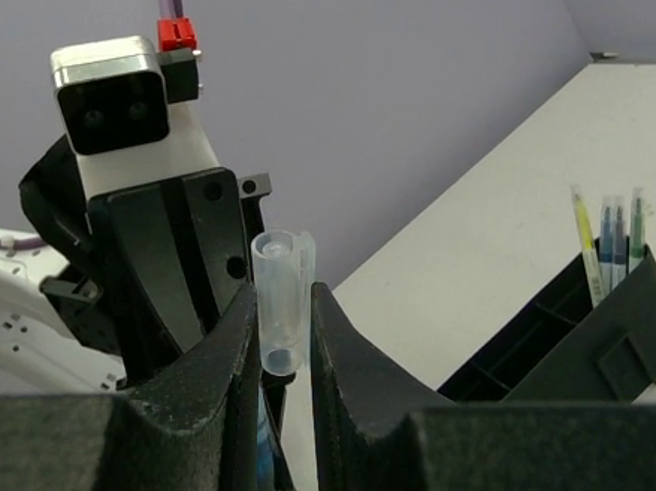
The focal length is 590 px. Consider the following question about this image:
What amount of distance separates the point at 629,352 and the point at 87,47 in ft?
1.404

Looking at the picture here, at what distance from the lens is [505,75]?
0.906m

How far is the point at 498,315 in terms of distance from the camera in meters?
0.629

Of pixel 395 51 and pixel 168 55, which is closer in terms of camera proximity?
pixel 168 55

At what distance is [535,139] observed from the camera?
838 mm

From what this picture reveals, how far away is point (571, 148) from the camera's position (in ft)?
2.531

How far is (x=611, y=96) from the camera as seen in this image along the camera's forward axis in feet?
2.647

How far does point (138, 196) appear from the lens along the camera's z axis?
225 millimetres

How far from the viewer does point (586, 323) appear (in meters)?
0.431

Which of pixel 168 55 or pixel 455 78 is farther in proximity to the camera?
pixel 455 78

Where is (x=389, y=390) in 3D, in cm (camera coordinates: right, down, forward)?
(0.8, 2.0, 8.3)

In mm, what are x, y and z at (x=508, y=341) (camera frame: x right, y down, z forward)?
(141, 75, 475)

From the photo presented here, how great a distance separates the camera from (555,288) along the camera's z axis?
47.9 cm

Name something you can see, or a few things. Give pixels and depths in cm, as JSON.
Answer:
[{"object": "black organiser", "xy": [580, 338], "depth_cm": 43.3}]

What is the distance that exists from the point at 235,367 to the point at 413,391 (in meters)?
0.027

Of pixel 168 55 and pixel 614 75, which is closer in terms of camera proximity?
pixel 168 55

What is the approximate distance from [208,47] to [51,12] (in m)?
0.189

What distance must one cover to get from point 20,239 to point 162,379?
38.0cm
